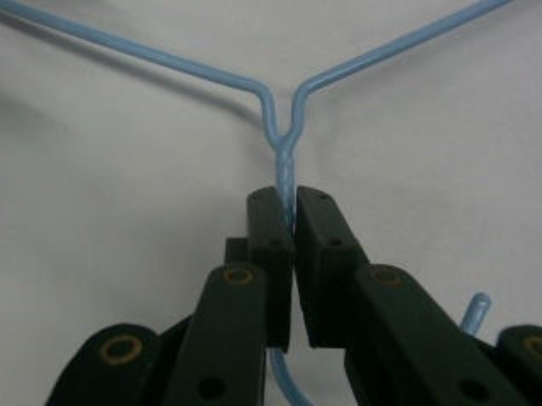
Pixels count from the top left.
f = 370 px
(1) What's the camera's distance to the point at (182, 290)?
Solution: The camera is separated from the point at (182, 290) by 13.4 cm.
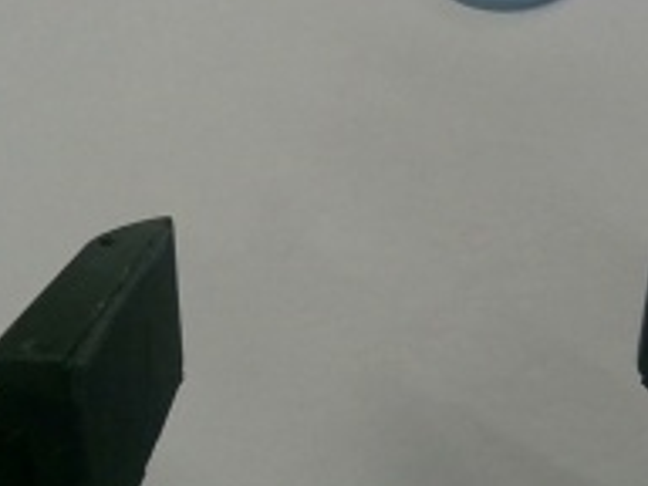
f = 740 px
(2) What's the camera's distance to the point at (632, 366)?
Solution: The camera is separated from the point at (632, 366) by 15.4 cm.
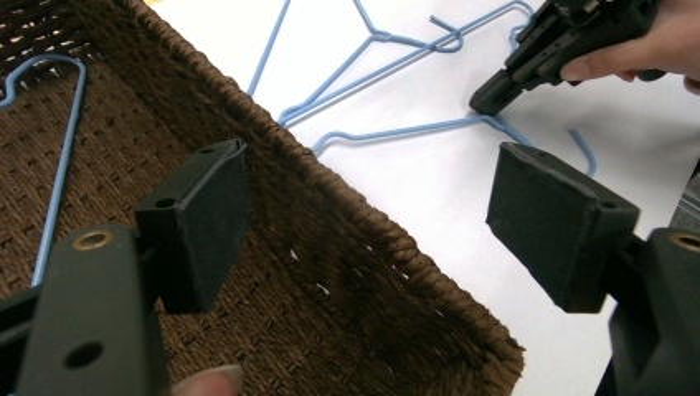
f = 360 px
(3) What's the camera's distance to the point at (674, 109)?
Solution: The camera is separated from the point at (674, 109) by 36.8 cm.
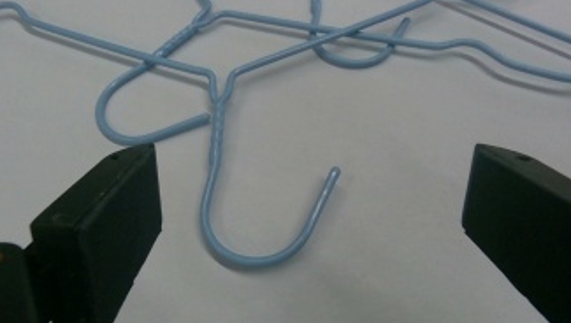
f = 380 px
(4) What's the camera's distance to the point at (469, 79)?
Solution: The camera is separated from the point at (469, 79) by 20.7 cm.
